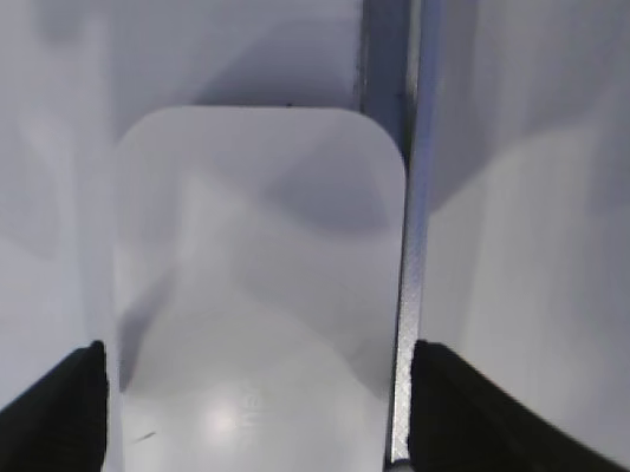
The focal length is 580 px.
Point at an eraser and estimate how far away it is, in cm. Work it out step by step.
Location: (258, 329)
Edge pixels: (118, 336), (393, 336)
Apparent span = 393 − 118 = 275 px
Actual span ≈ 6.3 cm
Distance = focal length × actual span ÷ apparent span = 580 × 6.3 ÷ 275 = 13.3 cm
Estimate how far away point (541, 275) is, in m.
0.17
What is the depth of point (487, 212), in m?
0.16
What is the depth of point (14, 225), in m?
0.16
